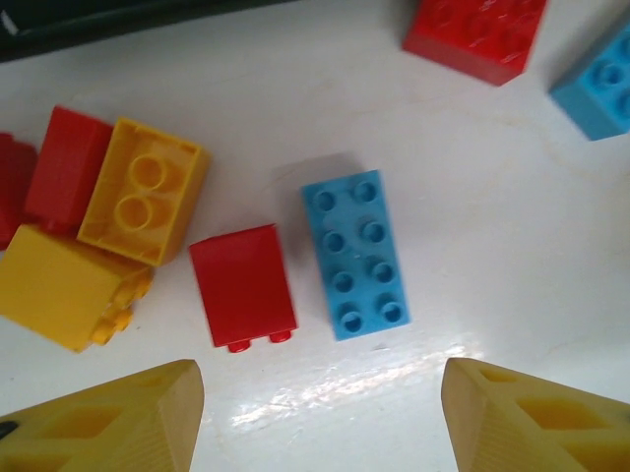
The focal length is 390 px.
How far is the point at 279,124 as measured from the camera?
0.166m

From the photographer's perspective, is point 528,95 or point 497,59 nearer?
point 497,59

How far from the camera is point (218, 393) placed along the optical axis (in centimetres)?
17.2

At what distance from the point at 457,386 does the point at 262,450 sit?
0.410ft

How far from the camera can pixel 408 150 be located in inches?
6.72

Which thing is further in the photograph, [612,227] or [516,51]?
[612,227]

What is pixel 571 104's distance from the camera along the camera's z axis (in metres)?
0.168

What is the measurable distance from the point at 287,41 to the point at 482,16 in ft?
0.257

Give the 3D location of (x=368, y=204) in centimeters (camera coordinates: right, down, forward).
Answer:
(2.0, -1.2, 14.9)

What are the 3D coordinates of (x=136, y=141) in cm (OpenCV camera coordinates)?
(-6.7, -3.5, 14.4)

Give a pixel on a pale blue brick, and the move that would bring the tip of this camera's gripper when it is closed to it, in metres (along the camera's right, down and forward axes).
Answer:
(600,83), offset (0.113, -0.096, 0.060)

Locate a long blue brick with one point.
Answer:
(356, 254)

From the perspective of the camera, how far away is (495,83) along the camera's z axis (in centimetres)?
16.8

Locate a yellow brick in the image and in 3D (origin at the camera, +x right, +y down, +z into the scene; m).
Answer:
(143,192), at (-0.066, -0.017, 0.147)

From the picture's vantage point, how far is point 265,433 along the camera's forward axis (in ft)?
0.573

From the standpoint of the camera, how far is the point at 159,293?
0.167 m

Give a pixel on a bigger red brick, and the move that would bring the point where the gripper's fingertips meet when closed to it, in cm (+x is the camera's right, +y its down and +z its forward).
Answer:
(474, 33), offset (6.1, -11.4, 5.7)

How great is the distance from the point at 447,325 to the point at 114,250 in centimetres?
14.4

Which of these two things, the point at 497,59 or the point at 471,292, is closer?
the point at 497,59

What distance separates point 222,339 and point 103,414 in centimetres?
6.8

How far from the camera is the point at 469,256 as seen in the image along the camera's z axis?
0.578 ft
